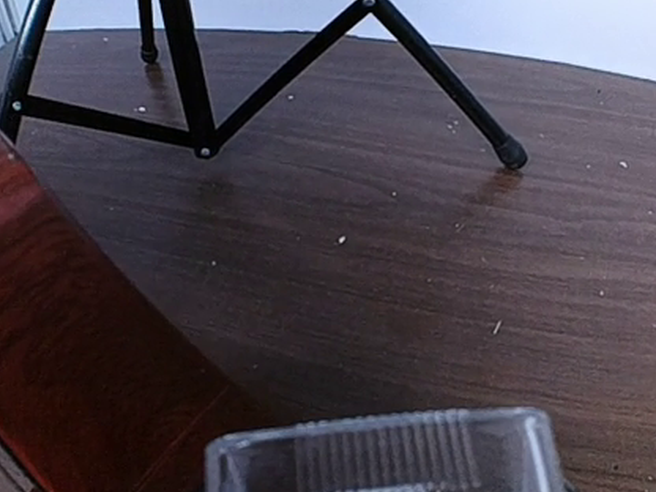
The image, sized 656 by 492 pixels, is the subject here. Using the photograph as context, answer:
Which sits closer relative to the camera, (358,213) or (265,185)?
(358,213)

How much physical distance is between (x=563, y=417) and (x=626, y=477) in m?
0.04

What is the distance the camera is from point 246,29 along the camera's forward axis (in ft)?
1.87

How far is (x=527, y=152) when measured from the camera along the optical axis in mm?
376

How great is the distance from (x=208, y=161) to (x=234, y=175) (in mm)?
30

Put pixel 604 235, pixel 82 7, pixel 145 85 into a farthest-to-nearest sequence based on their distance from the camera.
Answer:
pixel 82 7 → pixel 145 85 → pixel 604 235

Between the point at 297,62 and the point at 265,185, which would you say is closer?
the point at 297,62

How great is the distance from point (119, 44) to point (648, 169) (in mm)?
573

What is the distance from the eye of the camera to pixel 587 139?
0.38 meters

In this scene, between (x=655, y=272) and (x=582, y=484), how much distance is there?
15.0 centimetres

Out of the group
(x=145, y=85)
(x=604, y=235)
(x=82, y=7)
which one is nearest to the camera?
(x=604, y=235)

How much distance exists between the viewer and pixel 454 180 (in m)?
0.36

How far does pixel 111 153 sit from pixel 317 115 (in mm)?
174

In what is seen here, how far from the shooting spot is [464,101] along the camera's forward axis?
1.071 feet

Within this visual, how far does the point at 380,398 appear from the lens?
252 millimetres

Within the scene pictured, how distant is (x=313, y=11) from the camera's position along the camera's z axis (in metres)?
0.54

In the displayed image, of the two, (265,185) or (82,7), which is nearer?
(265,185)

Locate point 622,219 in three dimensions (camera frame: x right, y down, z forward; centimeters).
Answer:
(19.6, -1.6, 32.0)

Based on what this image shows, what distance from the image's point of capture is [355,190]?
0.36 m

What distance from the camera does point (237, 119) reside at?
1.133ft

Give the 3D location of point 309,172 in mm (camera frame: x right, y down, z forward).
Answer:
(-13, -52, 375)

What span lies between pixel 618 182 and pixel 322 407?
0.866 feet

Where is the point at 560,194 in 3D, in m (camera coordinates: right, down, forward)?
(0.159, -0.034, 0.342)
